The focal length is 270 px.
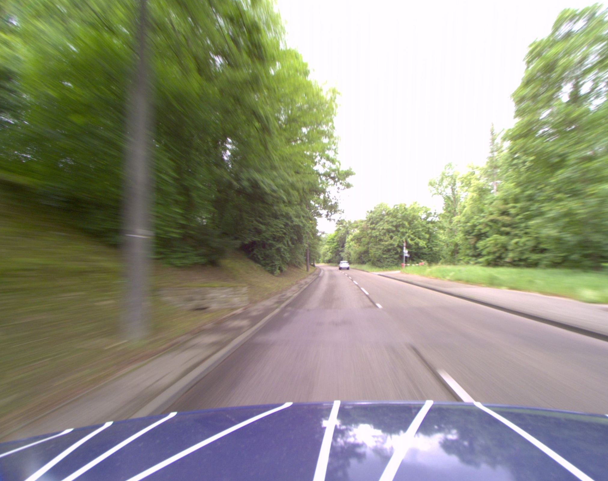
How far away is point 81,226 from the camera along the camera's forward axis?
8894 mm

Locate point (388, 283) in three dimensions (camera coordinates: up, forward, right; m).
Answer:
(-3.23, 19.46, 6.40)

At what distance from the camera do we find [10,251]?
19.9 feet

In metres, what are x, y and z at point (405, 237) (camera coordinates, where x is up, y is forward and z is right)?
(0.48, 37.34, 14.51)

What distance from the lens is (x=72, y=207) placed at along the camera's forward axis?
32.4 feet

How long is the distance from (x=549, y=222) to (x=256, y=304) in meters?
13.5

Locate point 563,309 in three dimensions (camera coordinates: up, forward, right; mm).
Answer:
(-2054, 7139, 7838)

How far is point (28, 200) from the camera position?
7.67 meters

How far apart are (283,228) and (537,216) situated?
50.9 feet

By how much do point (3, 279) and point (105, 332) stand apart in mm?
1658

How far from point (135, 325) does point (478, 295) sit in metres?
12.0

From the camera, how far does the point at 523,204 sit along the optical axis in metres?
13.5

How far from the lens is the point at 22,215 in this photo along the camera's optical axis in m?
7.75

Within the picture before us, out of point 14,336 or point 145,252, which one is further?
point 145,252

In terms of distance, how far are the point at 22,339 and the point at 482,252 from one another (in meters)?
30.4

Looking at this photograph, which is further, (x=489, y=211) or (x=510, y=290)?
(x=489, y=211)

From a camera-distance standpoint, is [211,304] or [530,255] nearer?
[211,304]

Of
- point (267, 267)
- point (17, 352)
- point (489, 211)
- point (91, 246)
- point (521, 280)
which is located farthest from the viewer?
point (489, 211)

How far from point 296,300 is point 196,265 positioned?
167 inches

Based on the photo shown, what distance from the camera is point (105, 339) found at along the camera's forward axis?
4906mm

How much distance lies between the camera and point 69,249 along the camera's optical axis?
745 centimetres

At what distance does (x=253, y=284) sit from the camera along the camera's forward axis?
14.3m

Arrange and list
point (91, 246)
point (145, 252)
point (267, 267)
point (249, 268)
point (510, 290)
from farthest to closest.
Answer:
point (267, 267)
point (249, 268)
point (510, 290)
point (145, 252)
point (91, 246)
